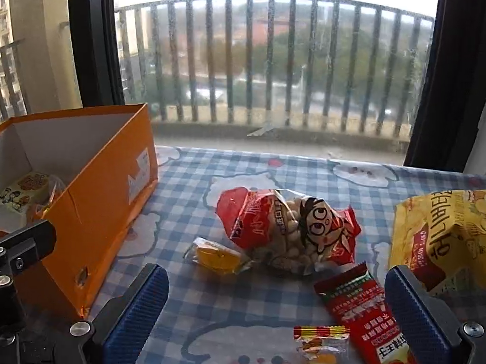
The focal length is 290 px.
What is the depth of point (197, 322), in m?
0.229
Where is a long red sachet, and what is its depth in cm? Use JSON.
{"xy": [377, 330], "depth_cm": 21.7}
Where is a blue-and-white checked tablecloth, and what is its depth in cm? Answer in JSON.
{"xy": [230, 318], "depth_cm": 23.6}
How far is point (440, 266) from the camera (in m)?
0.233
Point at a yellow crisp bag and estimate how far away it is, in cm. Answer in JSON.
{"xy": [467, 237], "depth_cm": 21.4}
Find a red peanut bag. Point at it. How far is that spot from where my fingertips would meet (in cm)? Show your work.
Where the fingertips would meet: pixel (277, 268), depth ≈ 12.9 cm
Red peanut bag: pixel (292, 227), depth ≈ 27.9 cm
Forward = object depth - fingertip depth = 27.9 - 12.9 = 15.0 cm
Right of the fingertips ≈ 1.5 cm
Down from the fingertips ≈ 0.2 cm
Total distance = sqrt(forward^2 + right^2 + down^2) = sqrt(15.0^2 + 1.5^2 + 0.2^2) = 15.1 cm
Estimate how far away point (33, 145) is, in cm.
36.4
